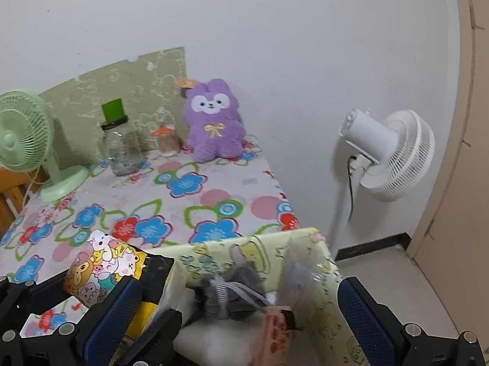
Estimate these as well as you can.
Q: What's the depth to the pink packet? Give it in centimeters.
A: 15.5 centimetres.
Q: What's the depth to the white block? Give it in centimeters.
A: 16.4 centimetres.
Q: What's the depth to the plush? Give it in centimeters.
A: 51.9 centimetres.
Q: What's the depth to the pack? Give it in centimeters.
A: 12.3 centimetres.
Q: Tell me how wide the plush is. Give it in centimeters.
A: 13.4 centimetres.
